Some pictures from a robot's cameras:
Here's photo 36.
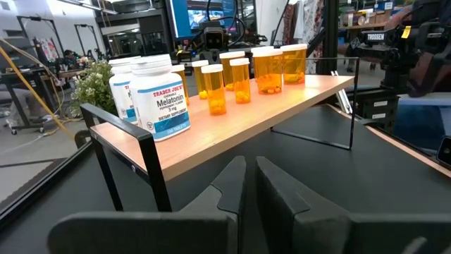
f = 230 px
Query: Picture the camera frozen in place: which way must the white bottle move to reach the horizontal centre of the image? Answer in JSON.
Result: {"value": "right"}
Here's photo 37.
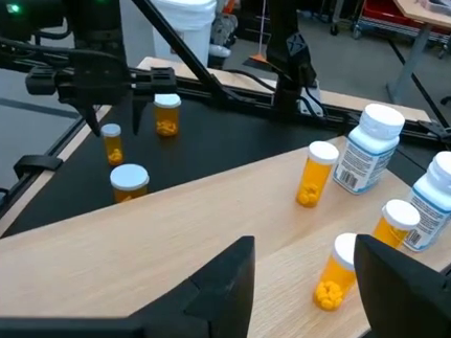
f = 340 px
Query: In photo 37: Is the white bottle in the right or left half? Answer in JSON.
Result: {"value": "right"}
